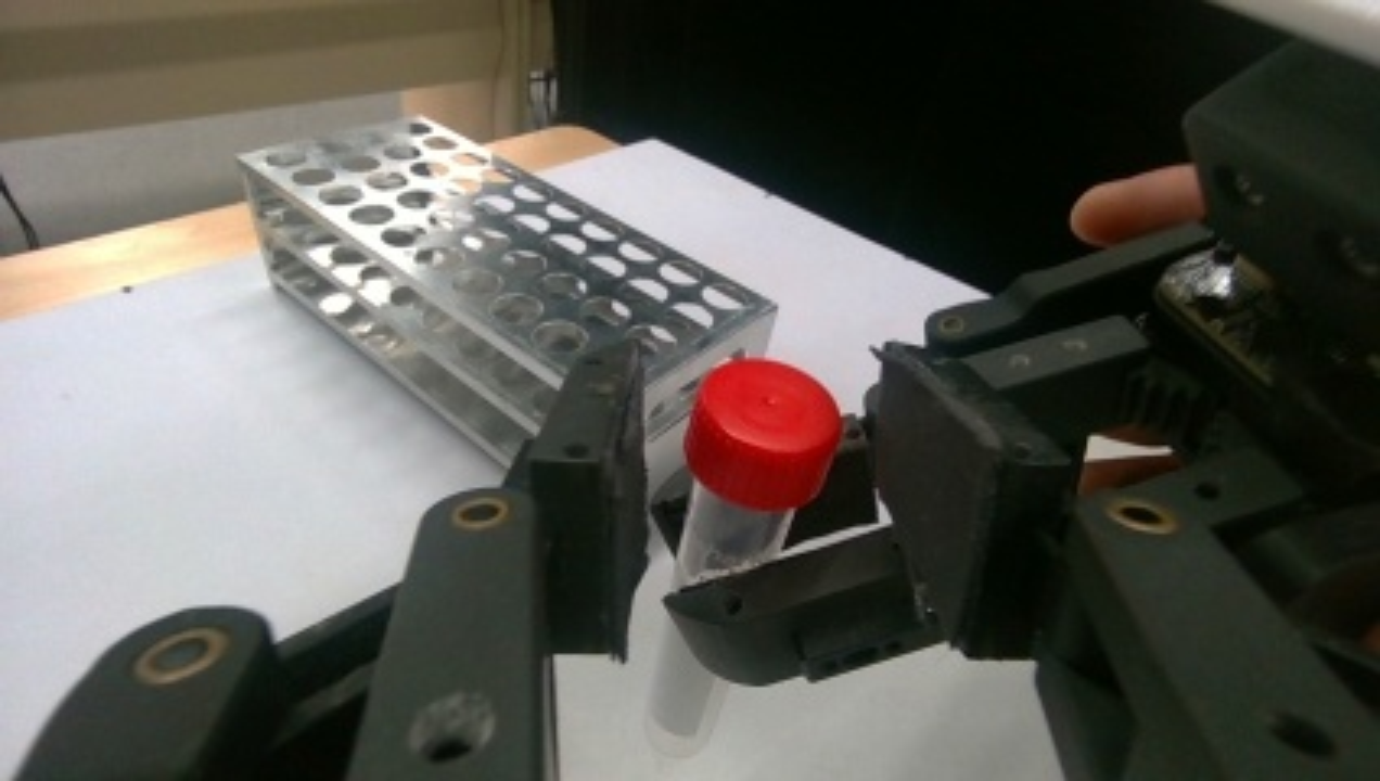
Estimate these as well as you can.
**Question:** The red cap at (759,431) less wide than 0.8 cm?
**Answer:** no

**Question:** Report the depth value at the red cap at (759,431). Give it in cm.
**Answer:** About 9.3 cm from the camera.

